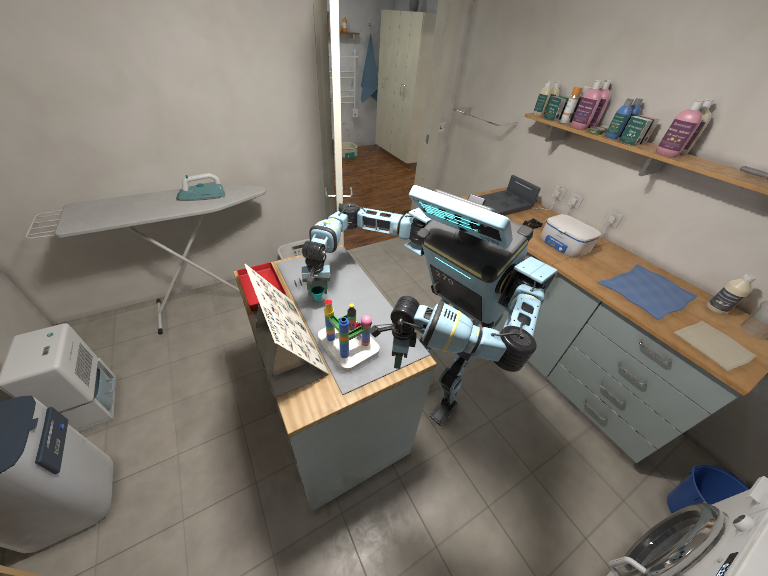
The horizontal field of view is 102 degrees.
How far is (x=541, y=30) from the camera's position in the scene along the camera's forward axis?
2020mm

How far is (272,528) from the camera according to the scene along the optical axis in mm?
1473

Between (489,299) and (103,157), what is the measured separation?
232.0 centimetres

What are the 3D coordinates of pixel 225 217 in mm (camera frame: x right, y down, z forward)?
(-1223, -544, 2423)

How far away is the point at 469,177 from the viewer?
9.564ft

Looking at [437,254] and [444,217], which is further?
[437,254]

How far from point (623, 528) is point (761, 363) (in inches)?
39.19

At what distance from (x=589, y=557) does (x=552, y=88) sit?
2.58 m

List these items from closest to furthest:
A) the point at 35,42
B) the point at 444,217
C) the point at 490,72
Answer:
the point at 444,217, the point at 35,42, the point at 490,72

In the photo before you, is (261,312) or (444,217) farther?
(261,312)

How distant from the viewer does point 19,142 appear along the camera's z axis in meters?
1.66

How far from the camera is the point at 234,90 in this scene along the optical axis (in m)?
1.98

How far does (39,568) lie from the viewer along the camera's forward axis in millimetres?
1320

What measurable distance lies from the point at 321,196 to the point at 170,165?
3.557 ft

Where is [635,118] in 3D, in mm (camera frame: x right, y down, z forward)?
(1277, -861, 1595)

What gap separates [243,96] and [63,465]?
6.966 ft

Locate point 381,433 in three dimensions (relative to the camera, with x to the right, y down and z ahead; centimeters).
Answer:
(-1.1, 63.2, 136.3)

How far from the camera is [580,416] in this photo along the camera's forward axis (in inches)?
78.94

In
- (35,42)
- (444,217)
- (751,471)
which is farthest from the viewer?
(751,471)

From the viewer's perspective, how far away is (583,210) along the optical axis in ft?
6.92

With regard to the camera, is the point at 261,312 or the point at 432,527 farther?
the point at 432,527

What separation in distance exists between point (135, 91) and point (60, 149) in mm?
527

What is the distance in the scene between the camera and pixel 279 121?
2212mm
